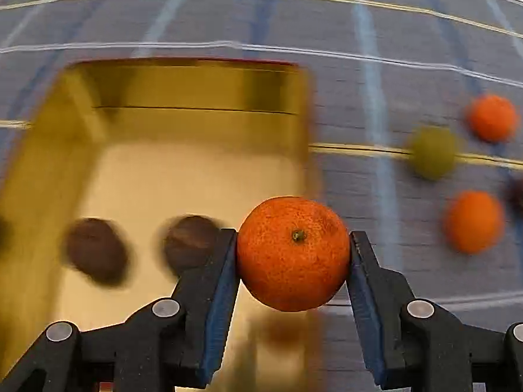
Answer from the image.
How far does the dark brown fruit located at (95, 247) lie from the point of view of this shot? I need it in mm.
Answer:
168 millimeters
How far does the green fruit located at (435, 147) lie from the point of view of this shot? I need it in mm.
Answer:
218 millimeters
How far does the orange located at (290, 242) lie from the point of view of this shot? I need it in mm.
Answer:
103 millimeters
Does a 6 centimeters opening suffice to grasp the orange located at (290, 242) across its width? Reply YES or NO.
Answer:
YES
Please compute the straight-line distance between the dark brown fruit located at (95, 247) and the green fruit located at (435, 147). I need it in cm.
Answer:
21.0 centimeters
